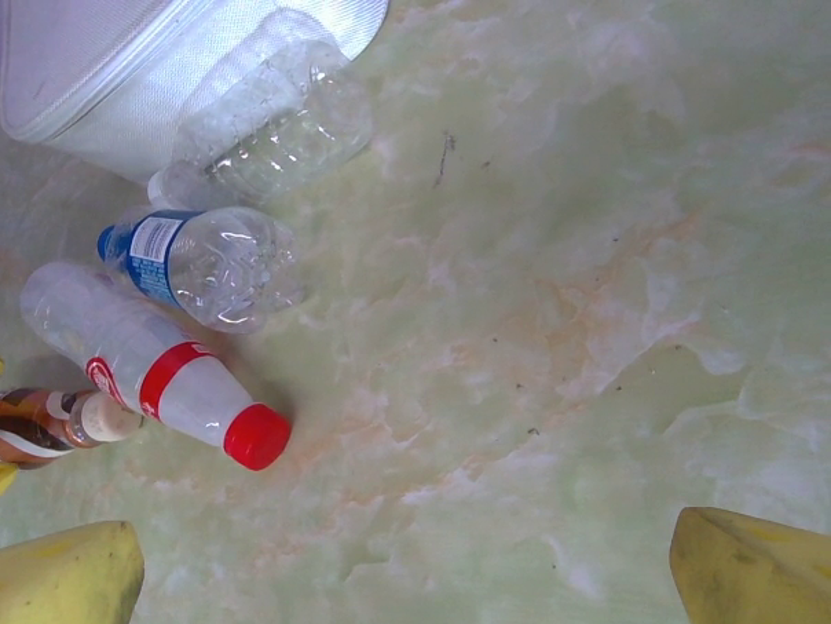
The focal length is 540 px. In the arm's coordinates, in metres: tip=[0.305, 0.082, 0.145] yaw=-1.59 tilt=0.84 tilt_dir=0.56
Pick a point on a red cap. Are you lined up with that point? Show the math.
Red cap: at (257, 434)
Where the gripper would land if it went straight down: (587, 496)
Error right in the picture ≈ -0.148 m
Error up in the picture ≈ 0.028 m
Picture right, in the arm's axes = (cos(yaw), sin(yaw)) = (cos(-1.59), sin(-1.59)) = (-0.019, -1.000)
Picture up, in the arm's axes = (-sin(yaw), cos(yaw)) = (1.000, -0.019)
Move = error right * picture right + error up * picture up = -0.148 * (-0.019, -1.000) + 0.028 * (1.000, -0.019) = (0.031, 0.147) m
New position = tip + move = (0.305, 0.082) + (0.031, 0.147) = (0.336, 0.229) m
Distance to move = sqrt(0.031^2 + 0.147^2) = 0.150 m
Lined up (within 0.02 m)? 0.150 >= 0.02, so no
